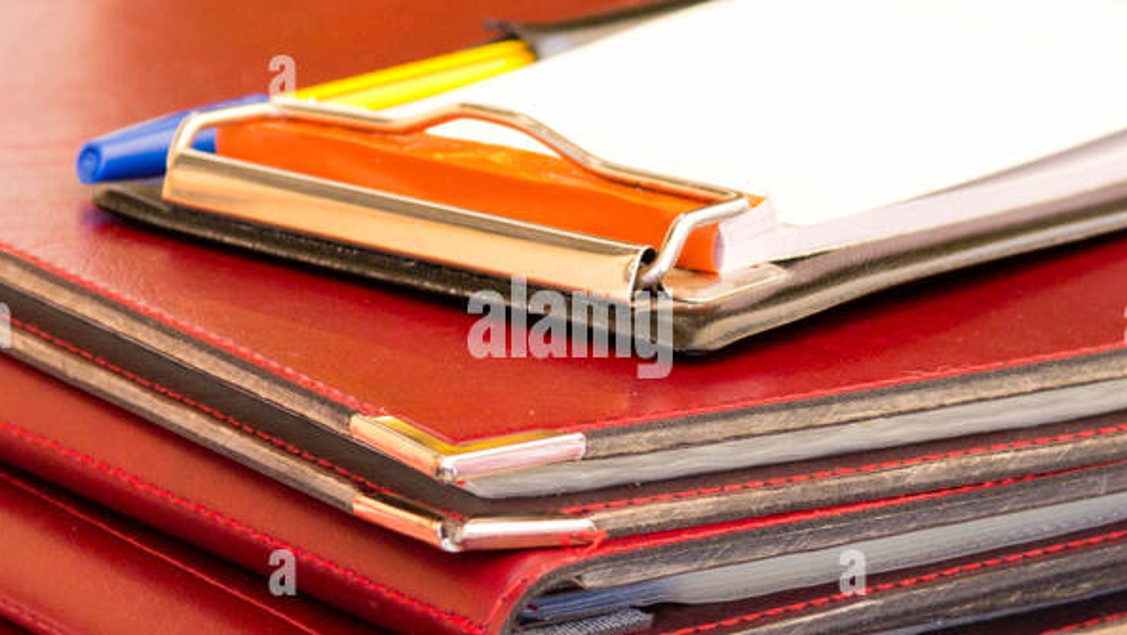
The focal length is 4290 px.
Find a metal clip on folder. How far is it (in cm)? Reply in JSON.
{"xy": [436, 219], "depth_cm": 61.4}
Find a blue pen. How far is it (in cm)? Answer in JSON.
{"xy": [149, 145], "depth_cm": 65.9}
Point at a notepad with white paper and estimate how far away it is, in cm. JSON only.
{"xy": [778, 139], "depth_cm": 63.4}
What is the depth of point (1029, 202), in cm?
64.3
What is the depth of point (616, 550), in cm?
55.6
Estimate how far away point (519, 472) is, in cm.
55.0
